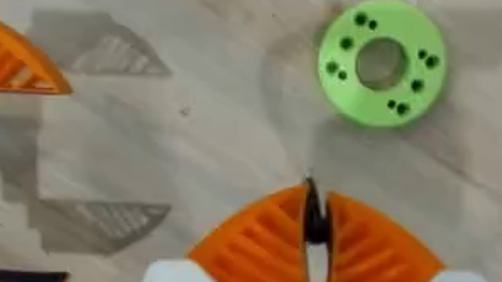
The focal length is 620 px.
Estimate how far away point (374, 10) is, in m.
0.425
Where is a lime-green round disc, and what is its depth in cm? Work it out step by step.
Location: (384, 19)
Opposite edges: (318, 63), (445, 63)
Apparent size = 445 - 318 = 127 px
Real size ≈ 8.9 cm
Distance = focal length × real size / apparent size = 620 × 8.9 / 127 = 43.4 cm
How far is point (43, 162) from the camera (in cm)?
47.3
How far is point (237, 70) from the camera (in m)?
0.455
